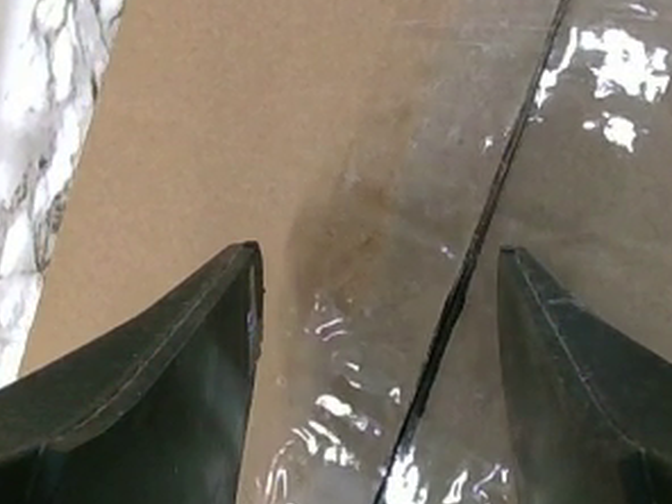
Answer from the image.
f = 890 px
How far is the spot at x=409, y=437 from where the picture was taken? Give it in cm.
15.7 centimeters

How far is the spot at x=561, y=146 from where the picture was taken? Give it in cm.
14.4 centimeters

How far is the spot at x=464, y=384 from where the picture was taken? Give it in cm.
15.2 centimeters

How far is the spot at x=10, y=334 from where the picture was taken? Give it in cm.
33.1 centimeters

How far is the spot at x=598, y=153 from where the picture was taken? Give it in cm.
14.1 centimeters

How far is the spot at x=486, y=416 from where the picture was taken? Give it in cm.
15.1 centimeters

